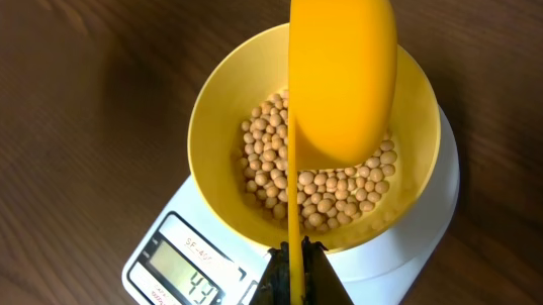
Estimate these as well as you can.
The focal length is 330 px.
Relative to the camera, the scoop located at (342,69) sits at a depth of 0.09m.
The actual distance between the scoop located at (342,69) and the spot at pixel (434,88) is close to 0.17m.
Depth comparison of the spot at pixel (430,237) and the spot at pixel (434,88): the farther is the spot at pixel (434,88).
Between the spot at pixel (165,219) and the spot at pixel (189,90), the one that comes first in depth is the spot at pixel (165,219).
